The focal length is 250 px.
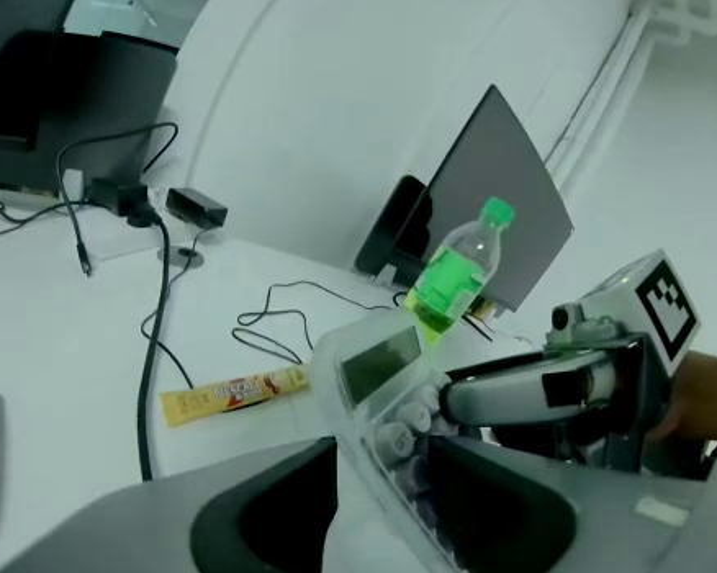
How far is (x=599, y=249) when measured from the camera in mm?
783

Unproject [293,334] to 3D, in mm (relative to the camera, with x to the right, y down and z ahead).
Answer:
(-79, 57, 293)

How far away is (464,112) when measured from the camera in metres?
0.577

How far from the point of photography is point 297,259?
1.679ft

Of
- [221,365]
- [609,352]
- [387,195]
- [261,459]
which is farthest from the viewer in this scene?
[387,195]

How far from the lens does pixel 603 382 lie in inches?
3.48

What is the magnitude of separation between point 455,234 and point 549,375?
16.4cm

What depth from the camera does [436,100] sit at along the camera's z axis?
0.536m

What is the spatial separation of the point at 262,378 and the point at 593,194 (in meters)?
1.391

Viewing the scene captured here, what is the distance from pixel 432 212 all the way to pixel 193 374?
1.433 feet

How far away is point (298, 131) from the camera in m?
0.472

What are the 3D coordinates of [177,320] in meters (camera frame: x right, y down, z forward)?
(-0.184, 0.029, 0.225)

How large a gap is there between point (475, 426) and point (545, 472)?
0.236ft

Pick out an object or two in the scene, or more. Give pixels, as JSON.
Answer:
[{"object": "calculator", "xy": [380, 428]}]

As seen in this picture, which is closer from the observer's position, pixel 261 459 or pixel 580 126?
pixel 261 459

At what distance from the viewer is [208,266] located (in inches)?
13.22

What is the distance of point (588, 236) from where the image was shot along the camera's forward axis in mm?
826

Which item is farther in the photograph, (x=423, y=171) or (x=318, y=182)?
(x=423, y=171)
